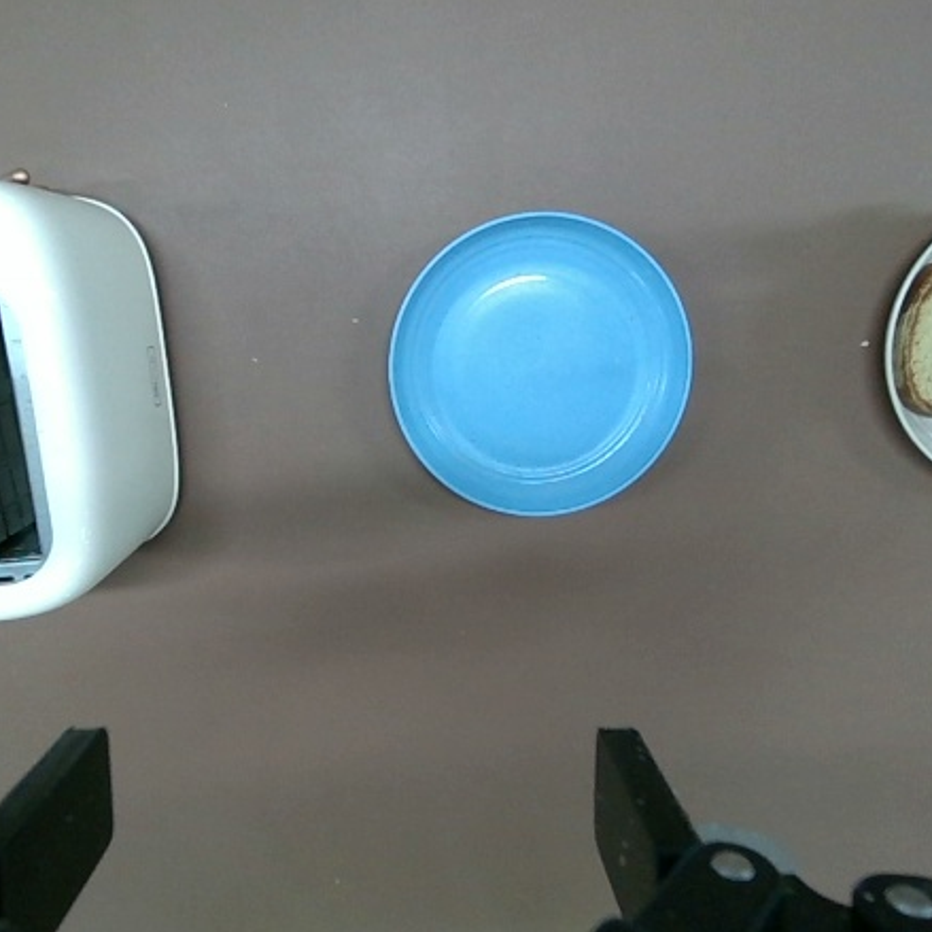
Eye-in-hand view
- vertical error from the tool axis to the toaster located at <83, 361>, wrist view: up by 8 cm
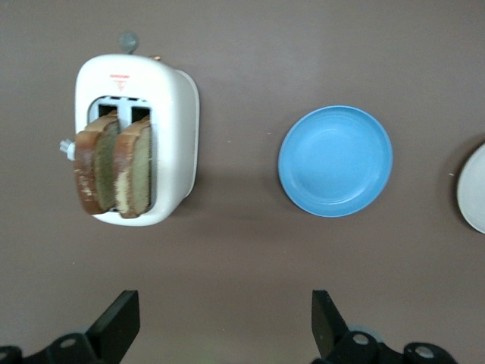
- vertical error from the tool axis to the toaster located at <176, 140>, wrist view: up by 10 cm
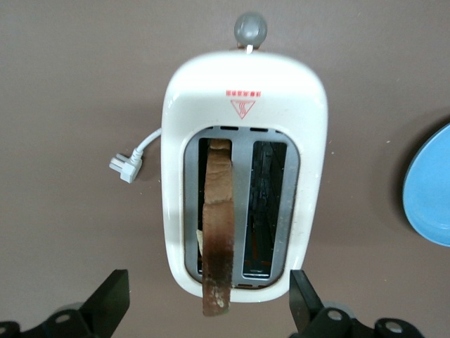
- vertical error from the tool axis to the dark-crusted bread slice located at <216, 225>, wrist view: up by 3 cm
